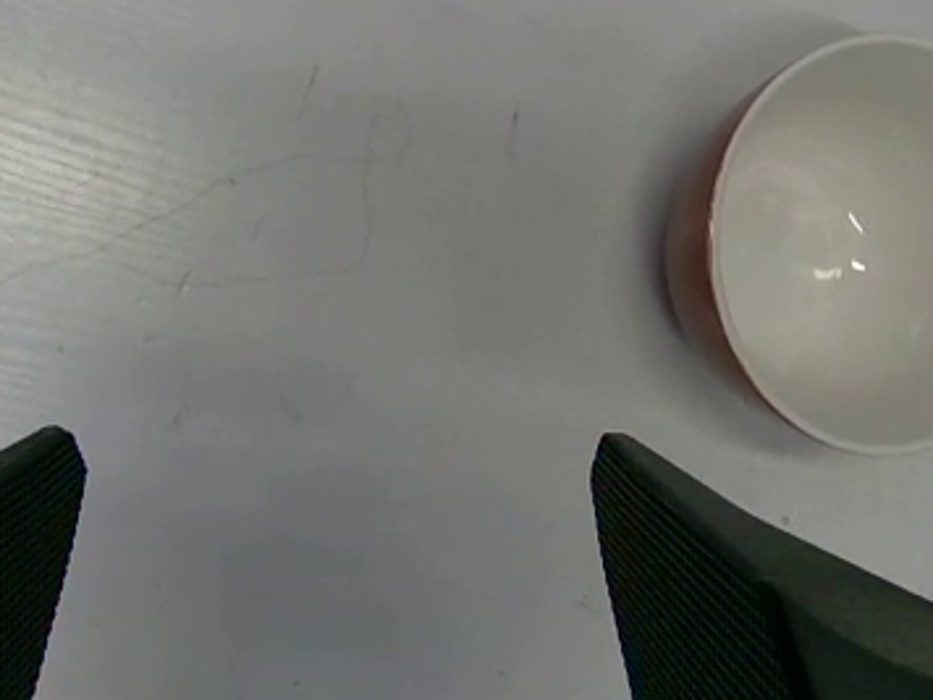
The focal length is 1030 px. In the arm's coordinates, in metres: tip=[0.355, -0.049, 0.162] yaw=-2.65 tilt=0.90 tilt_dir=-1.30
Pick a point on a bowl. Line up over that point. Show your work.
Bowl: pixel (863, 242)
Where the gripper would land: (215, 385)
Gap right in the image: about 0.213 m
Gap up in the image: about 0.048 m
Image right, in the arm's axes = (cos(yaw), sin(yaw)) = (cos(-2.65), sin(-2.65)) = (-0.882, -0.472)
Image up, in the arm's axes = (-sin(yaw), cos(yaw)) = (0.472, -0.882)
Move = gap right * image right + gap up * image up = 0.213 * (-0.882, -0.472) + 0.048 * (0.472, -0.882) = (-0.165, -0.143) m
New position = tip + move = (0.355, -0.049) + (-0.165, -0.143) = (0.190, -0.192) m
Distance to move = sqrt((-0.165)^2 + (-0.143)^2) = 0.218 m
Lined up before the move (within 0.02 m)? 0.218 >= 0.02, so no
